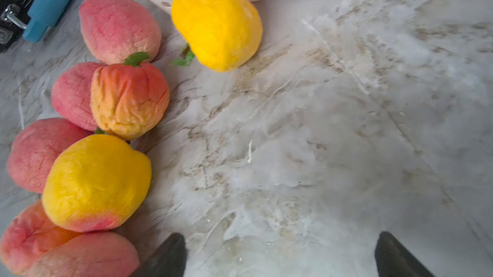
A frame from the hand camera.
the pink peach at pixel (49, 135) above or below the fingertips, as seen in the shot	Above.
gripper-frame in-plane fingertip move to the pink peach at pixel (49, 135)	Left: 213mm / down: 23mm.
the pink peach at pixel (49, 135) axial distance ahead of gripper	115mm.
